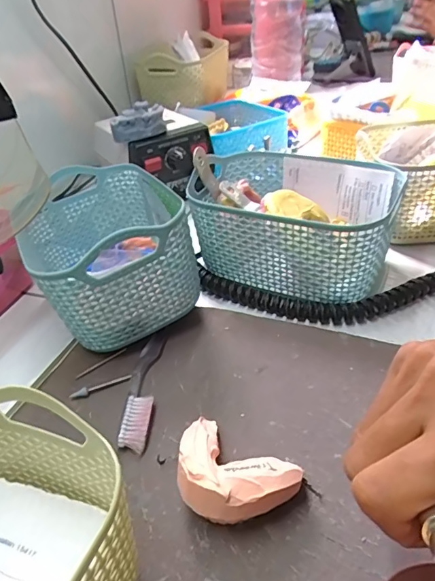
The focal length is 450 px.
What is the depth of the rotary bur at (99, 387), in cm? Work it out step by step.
Edge pixels: (69, 397), (131, 376)
Physical span ≈ 4.6 cm
Apparent span = √((131 - 69)² + (397 - 376)²) = 65 px
Distance = focal length × physical span / apparent span = 450 × 4.6 / 65 = 31.8 cm
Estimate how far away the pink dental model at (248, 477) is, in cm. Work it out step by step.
Edge pixels: (181, 436), (294, 495)
Physical span ≈ 6.7 cm
Apparent span = √((294 - 181)² + (495 - 436)²) = 127 px
Distance = focal length × physical span / apparent span = 450 × 6.7 / 127 = 23.7 cm
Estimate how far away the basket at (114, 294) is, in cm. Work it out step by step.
Edge pixels: (111, 165), (110, 351)
Physical span ≈ 15.4 cm
Apparent span = √((111 - 110)² + (351 - 165)²) = 186 px
Distance = focal length × physical span / apparent span = 450 × 15.4 / 186 = 37.3 cm
